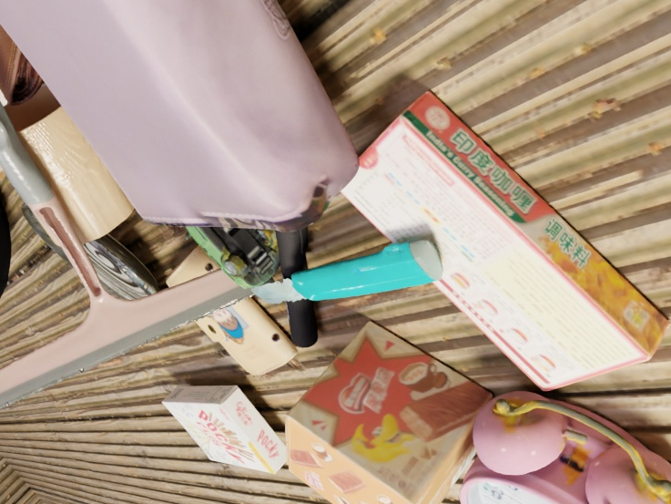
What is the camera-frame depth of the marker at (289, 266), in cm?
57.1
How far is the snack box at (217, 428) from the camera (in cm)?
82.0
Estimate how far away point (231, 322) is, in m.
0.674
